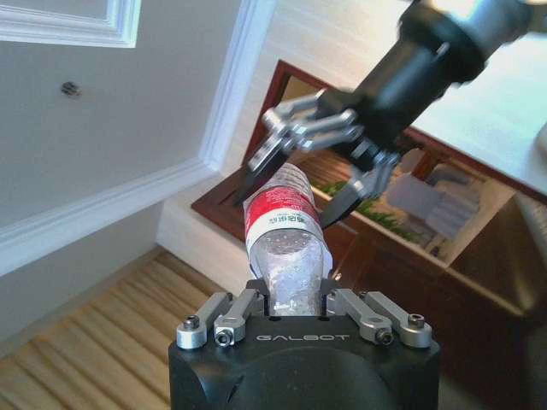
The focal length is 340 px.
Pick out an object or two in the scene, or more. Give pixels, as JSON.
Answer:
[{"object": "bottle", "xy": [285, 231]}]

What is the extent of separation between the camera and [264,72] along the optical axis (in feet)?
7.236

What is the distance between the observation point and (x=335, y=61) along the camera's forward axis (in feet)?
6.431

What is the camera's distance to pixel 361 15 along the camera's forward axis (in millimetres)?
1823

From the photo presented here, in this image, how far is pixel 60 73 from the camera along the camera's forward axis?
1.394 metres

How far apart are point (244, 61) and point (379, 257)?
1.549 m

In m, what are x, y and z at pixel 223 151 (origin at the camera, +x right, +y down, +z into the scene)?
(-0.397, -0.446, 2.620)

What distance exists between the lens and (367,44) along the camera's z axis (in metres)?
1.859

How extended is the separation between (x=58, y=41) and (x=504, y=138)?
2107 millimetres

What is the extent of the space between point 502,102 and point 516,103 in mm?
62

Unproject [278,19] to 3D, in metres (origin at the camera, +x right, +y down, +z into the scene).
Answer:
(0.023, -1.154, 2.034)

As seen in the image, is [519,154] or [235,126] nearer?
[519,154]

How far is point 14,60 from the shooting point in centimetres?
124.6

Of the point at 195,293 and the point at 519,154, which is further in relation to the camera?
the point at 195,293

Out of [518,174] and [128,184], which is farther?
[128,184]

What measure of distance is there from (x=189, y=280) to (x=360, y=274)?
1.415m

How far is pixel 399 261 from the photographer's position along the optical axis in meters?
2.113

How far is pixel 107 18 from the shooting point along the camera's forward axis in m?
1.478
